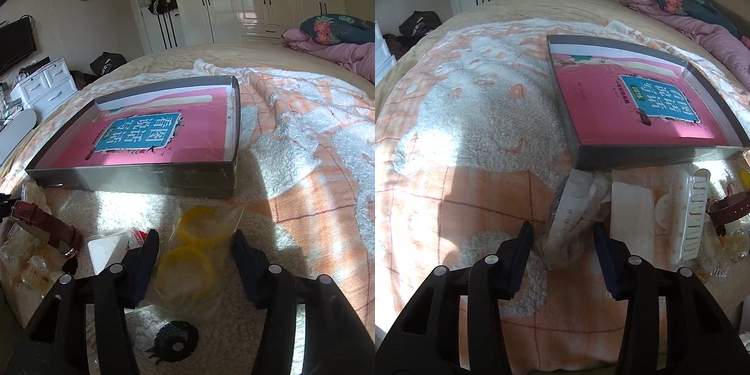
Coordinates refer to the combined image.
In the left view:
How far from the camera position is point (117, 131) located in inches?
9.81

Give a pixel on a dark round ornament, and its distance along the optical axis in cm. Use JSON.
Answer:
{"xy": [175, 341], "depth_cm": 7.8}

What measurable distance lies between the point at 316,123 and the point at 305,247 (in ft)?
0.604

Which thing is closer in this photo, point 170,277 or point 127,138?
point 170,277

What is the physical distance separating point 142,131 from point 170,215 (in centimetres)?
14.2

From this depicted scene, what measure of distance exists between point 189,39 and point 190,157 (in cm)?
268.6

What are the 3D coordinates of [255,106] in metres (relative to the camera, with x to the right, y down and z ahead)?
(0.098, -0.118, 0.230)

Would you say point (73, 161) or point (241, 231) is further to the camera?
point (73, 161)

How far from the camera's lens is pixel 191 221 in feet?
0.428

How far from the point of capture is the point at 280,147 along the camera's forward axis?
15.9 centimetres

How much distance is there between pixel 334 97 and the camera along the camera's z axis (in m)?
0.224

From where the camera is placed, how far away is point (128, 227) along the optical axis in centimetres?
14.2

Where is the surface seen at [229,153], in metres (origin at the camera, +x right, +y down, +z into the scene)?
(0.043, -0.036, 0.178)

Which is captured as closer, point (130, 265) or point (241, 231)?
point (130, 265)

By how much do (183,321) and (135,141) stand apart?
0.207 metres

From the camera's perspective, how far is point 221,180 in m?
0.128

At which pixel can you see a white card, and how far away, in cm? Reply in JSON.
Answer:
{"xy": [108, 249], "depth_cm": 12.2}

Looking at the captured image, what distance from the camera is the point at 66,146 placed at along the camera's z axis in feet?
0.900

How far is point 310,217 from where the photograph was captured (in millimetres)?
107
